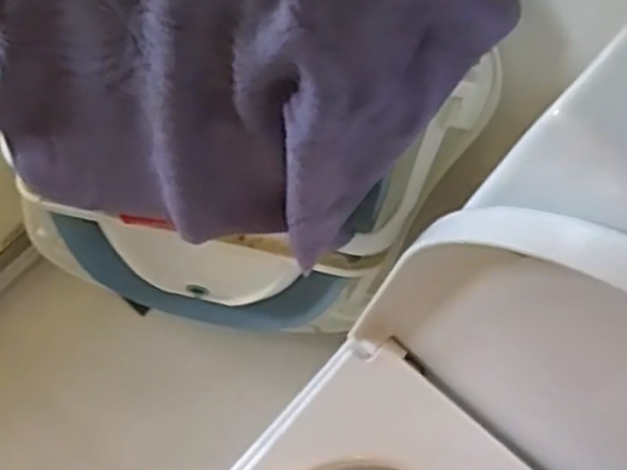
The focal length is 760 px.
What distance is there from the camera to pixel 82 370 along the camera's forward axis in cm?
121.8

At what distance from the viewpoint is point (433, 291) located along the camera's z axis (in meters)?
0.787

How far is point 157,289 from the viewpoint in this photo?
1.098m

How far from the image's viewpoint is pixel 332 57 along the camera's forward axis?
58.9cm

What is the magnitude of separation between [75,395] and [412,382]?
0.658 m

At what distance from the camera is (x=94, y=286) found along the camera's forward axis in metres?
1.223

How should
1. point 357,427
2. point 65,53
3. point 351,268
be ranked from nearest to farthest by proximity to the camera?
1. point 65,53
2. point 357,427
3. point 351,268

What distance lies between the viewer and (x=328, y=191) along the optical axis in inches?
28.03

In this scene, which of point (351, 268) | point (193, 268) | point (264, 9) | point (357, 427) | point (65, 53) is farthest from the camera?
point (193, 268)

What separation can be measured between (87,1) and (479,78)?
1.076 feet

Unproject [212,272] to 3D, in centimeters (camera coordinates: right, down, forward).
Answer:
(-14.3, 5.4, 106.4)

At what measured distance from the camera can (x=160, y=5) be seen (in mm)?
577

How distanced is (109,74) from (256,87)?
143 millimetres

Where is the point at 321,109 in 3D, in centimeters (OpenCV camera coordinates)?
(0.5, -10.3, 62.4)

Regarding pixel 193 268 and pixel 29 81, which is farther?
pixel 193 268

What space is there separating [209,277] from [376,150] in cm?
45.9

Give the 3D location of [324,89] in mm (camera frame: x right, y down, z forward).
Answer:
(8, -115, 609)

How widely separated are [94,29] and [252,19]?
146mm

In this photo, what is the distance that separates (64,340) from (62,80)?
2.093ft

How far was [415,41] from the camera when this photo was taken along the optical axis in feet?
1.960

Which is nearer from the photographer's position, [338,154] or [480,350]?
[338,154]

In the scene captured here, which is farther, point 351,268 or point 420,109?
point 351,268

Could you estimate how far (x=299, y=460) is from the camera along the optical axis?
0.782m
